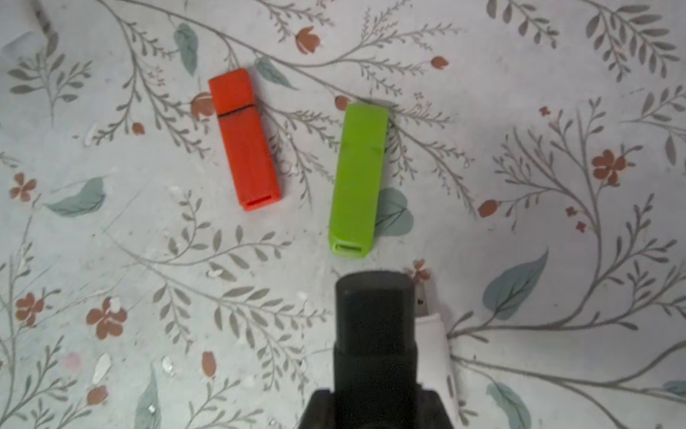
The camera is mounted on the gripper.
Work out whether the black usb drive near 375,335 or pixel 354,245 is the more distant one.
The more distant is pixel 354,245.
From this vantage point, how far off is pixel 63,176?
Its depth is about 7.3 inches.
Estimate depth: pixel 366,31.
Roughly 6.6 inches.
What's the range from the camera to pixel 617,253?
That's 5.9 inches.
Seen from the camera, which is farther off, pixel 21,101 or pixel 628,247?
Pixel 21,101, it's more distant.
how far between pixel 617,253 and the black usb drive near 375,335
About 4.7 inches apart.
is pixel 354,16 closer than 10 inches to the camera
Yes.
